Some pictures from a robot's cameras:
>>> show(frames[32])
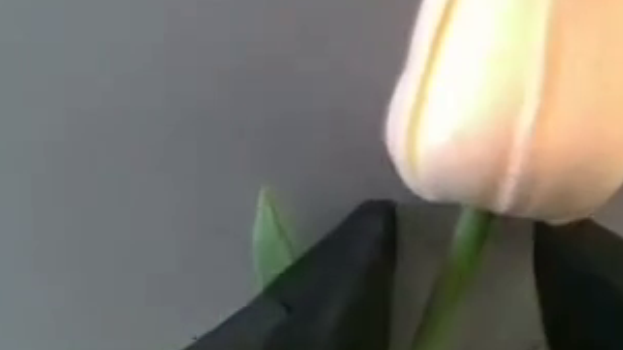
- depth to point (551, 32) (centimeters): 7.3
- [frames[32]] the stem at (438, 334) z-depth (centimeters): 10.2
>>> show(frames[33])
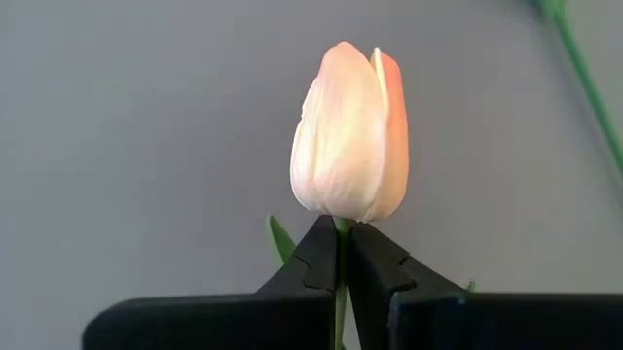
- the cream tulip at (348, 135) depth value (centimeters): 8.5
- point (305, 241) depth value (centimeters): 8.2
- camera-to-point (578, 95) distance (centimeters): 15.5
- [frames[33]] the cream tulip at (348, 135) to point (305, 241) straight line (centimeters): 3.0
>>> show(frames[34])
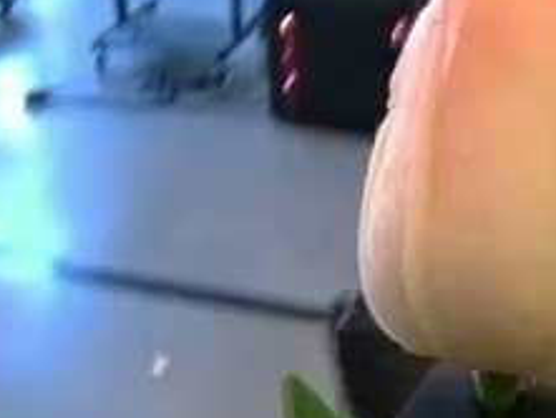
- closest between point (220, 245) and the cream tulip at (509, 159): cream tulip at (509, 159)
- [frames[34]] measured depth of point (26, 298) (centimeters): 228.0
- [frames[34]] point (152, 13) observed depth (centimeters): 393.6
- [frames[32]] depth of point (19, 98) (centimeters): 9.3
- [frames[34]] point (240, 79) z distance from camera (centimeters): 356.6
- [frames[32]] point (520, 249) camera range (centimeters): 10.1
